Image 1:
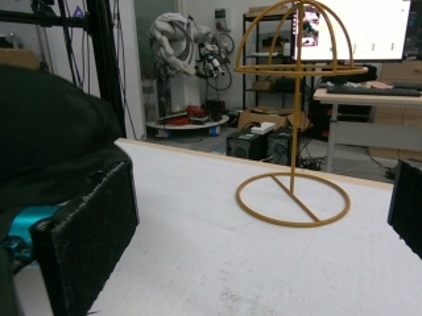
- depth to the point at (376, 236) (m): 0.31
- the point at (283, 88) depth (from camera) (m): 3.04
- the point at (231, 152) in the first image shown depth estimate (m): 1.70
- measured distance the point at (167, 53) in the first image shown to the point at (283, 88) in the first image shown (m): 1.25
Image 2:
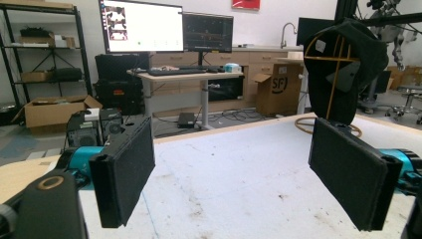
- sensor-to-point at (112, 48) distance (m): 1.55
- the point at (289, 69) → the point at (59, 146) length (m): 2.54
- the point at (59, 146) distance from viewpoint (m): 1.86
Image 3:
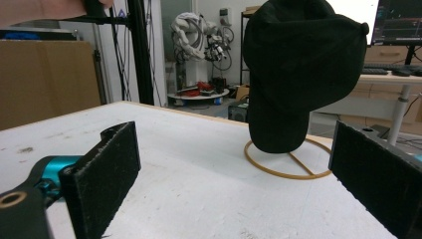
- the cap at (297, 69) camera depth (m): 0.27
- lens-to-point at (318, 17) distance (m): 0.27
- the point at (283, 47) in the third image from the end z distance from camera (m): 2.95
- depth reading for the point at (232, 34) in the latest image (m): 3.18
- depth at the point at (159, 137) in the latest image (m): 0.48
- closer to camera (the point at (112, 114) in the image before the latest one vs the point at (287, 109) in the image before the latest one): point at (112, 114) in the image before the latest one
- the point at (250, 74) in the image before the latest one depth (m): 2.96
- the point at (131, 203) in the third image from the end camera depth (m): 0.09
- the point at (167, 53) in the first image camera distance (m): 2.74
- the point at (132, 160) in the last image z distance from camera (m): 0.09
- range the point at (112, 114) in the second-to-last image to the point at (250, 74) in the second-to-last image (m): 1.94
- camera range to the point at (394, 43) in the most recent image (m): 1.40
